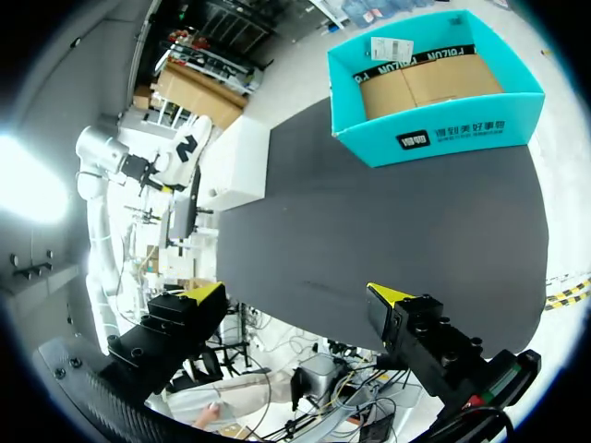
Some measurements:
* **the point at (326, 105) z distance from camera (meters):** 0.55
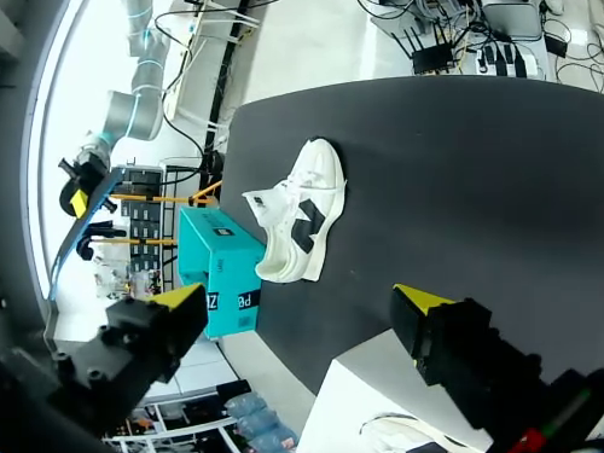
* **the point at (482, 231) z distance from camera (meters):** 0.27
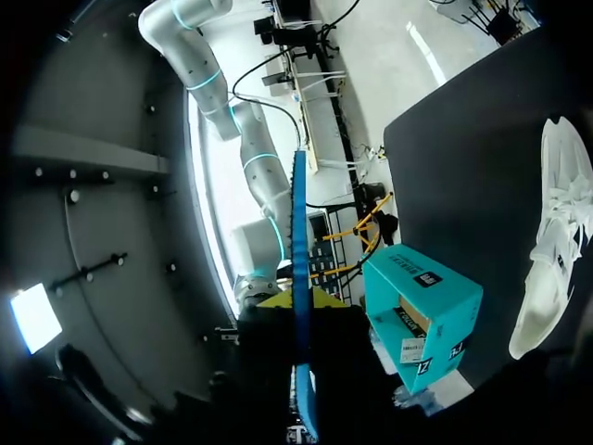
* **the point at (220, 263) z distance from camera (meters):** 2.83
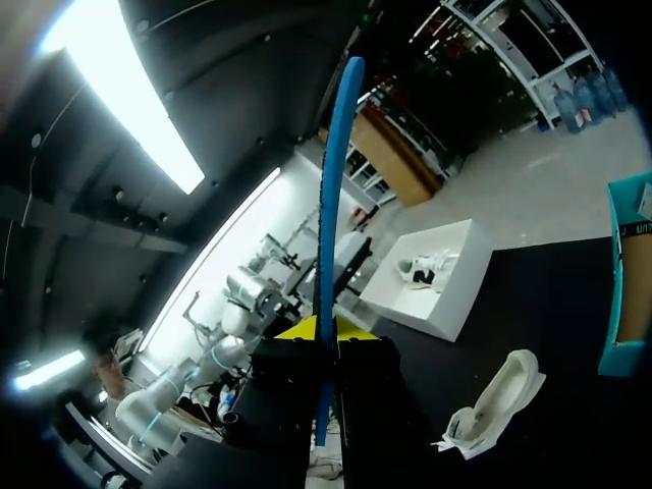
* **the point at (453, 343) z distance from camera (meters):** 0.43
